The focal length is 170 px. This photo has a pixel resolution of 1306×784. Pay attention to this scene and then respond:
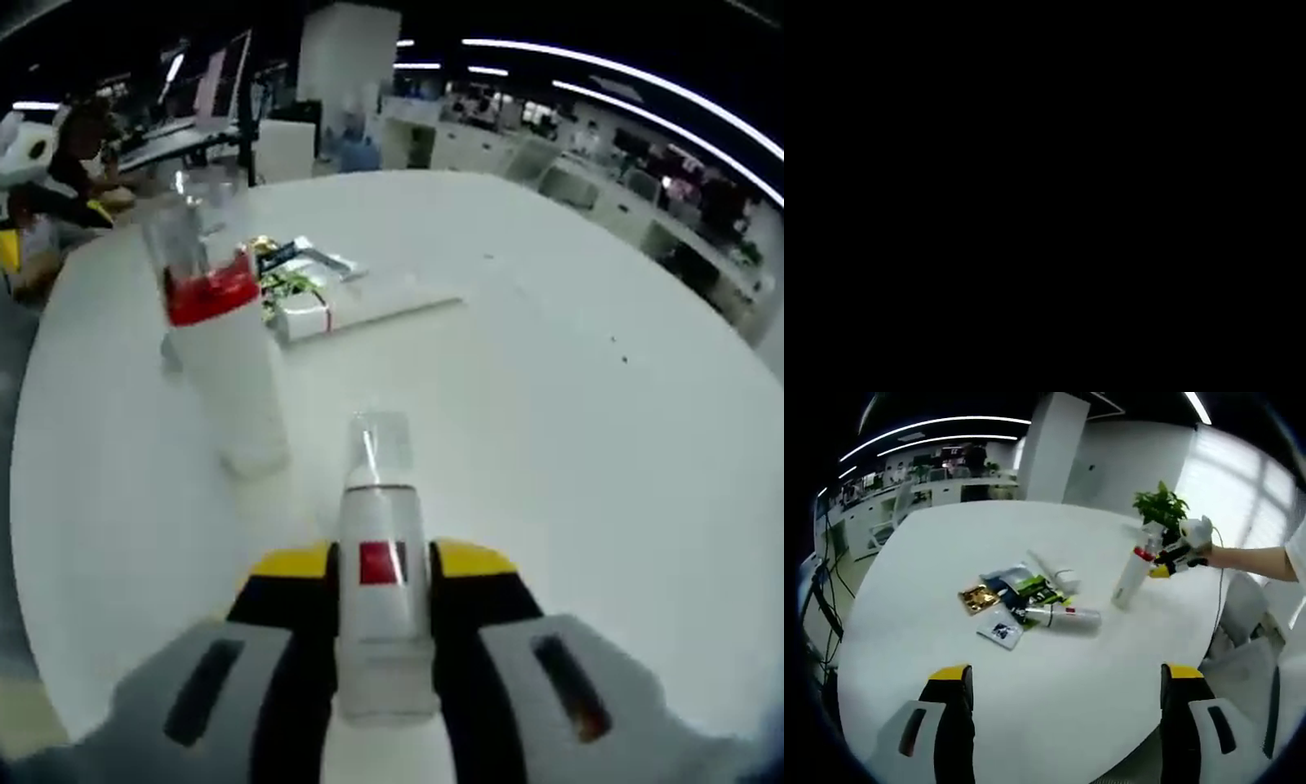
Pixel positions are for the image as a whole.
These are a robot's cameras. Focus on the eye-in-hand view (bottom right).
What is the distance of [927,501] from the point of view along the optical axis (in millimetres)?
2489

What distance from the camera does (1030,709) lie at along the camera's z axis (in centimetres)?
16.7

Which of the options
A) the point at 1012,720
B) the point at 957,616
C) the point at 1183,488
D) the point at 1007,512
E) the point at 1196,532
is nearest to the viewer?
the point at 1012,720

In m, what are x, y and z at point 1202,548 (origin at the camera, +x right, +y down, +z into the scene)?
(0.319, -0.101, 0.284)

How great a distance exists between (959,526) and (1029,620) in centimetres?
48.5

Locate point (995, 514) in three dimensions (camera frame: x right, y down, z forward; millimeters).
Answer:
(-295, -349, 667)

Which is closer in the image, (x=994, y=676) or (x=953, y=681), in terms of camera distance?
(x=953, y=681)

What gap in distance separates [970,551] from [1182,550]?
53.9 centimetres

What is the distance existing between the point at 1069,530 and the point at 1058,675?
0.576 m

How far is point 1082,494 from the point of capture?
2956 mm

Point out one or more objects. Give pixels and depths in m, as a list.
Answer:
- potted plant (1161,502): 0.796 m
- white tube (1053,572): 0.364 m
- white round table (947,539): 0.422 m

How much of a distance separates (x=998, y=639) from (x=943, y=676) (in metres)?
0.157

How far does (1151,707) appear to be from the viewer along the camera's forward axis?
7.35 inches

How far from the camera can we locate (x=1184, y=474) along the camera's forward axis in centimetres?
141.4

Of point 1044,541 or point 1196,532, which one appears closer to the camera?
point 1196,532

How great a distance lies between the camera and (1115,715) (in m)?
0.177

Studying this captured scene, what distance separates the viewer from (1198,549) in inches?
11.34

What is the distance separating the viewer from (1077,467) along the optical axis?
2.807m
